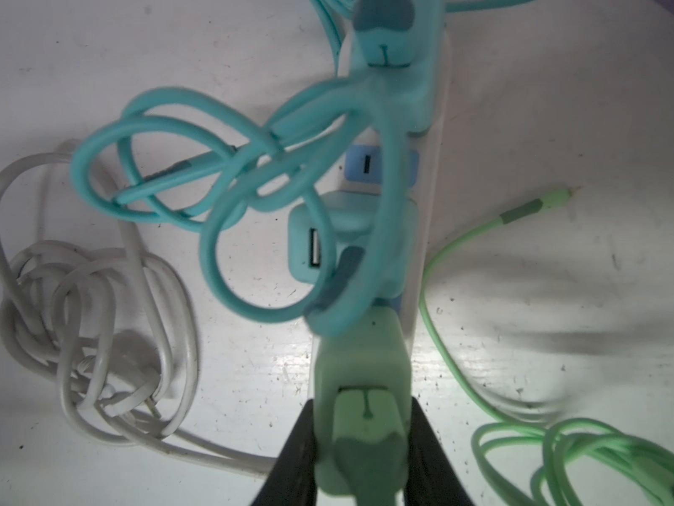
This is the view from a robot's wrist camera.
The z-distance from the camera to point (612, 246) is 130 millimetres.
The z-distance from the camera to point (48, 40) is 203 millimetres.
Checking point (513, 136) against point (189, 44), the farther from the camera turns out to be point (189, 44).
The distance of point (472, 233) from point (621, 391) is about 110 millimetres.
